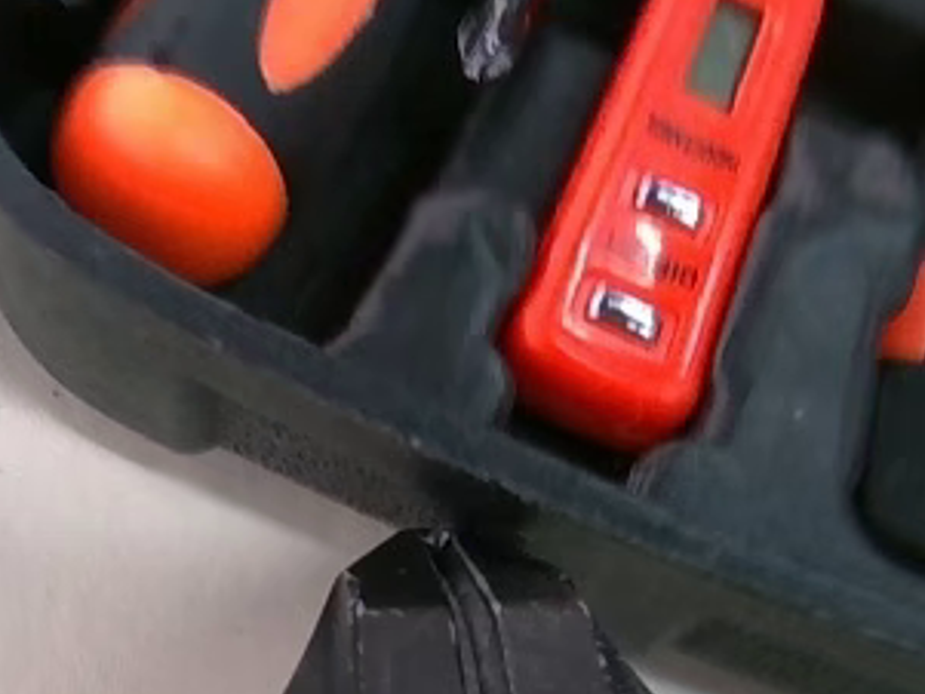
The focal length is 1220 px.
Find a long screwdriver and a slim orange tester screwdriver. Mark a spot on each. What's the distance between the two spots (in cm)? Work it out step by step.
Long screwdriver: at (235, 75), depth ≈ 10.3 cm
Slim orange tester screwdriver: at (619, 323), depth ≈ 10.2 cm
Gap in the image plane ≈ 3.9 cm
Depth gap = 10.3 - 10.2 = 0.1 cm
Total distance = √(gap in the image plane² + depth gap²) = √(3.9² + 0.1²) = 3.9 cm
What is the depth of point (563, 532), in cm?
9.1
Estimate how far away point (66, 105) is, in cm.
10.2
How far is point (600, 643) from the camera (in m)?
0.079
